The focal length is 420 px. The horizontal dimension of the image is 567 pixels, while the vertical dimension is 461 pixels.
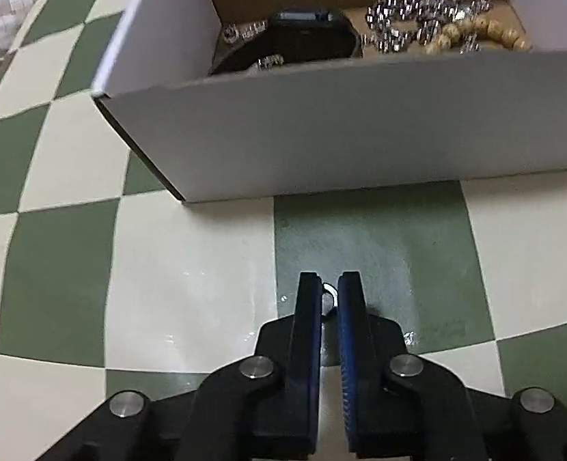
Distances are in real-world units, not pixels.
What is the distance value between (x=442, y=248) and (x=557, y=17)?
0.391 feet

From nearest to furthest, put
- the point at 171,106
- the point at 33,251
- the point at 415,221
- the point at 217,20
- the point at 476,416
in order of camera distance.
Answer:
the point at 476,416 → the point at 171,106 → the point at 415,221 → the point at 33,251 → the point at 217,20

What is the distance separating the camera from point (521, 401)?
0.060 m

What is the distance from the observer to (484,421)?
0.208 feet

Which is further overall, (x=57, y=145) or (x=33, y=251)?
(x=57, y=145)

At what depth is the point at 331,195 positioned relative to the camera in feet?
0.547

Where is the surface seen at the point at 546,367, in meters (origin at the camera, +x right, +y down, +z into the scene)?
(0.090, 0.052, 0.121)

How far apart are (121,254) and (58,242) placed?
42mm

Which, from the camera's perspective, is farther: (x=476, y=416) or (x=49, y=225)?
(x=49, y=225)

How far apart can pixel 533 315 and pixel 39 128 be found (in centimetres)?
28.0

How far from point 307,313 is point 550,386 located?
9.6 centimetres

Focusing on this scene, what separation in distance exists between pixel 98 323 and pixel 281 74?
5.14 inches

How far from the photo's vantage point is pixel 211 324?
0.157 meters

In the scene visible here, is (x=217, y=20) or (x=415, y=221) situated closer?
(x=415, y=221)

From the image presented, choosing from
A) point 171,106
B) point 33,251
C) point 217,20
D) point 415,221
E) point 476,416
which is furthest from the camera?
point 217,20

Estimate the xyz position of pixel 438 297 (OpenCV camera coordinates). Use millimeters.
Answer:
(55, 25, 142)

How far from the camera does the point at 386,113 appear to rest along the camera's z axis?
0.391 ft

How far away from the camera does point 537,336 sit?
0.416ft

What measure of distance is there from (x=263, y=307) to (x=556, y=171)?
132 millimetres

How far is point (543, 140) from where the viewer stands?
126mm

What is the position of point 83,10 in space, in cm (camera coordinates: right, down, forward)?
(-17.0, -17.1, 28.0)

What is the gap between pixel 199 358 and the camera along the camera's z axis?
6.01 inches

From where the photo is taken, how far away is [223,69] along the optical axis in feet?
0.601
